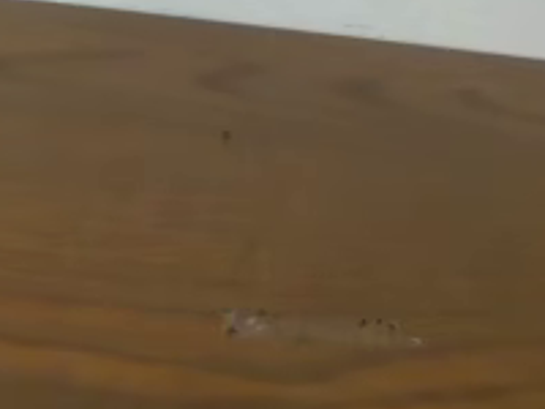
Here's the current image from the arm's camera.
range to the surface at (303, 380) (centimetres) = 34
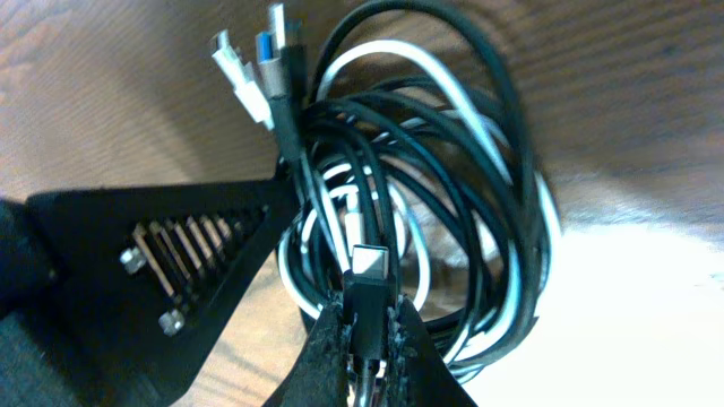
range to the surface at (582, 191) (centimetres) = 11
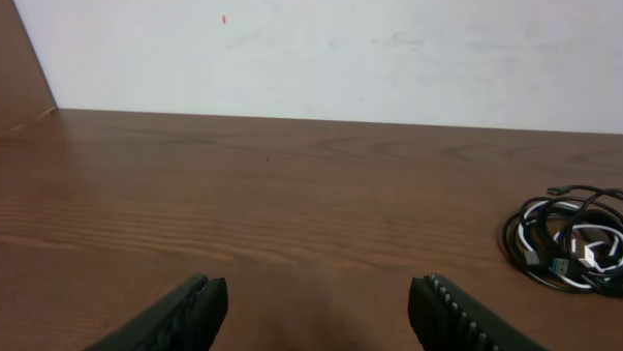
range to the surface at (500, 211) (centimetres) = 39
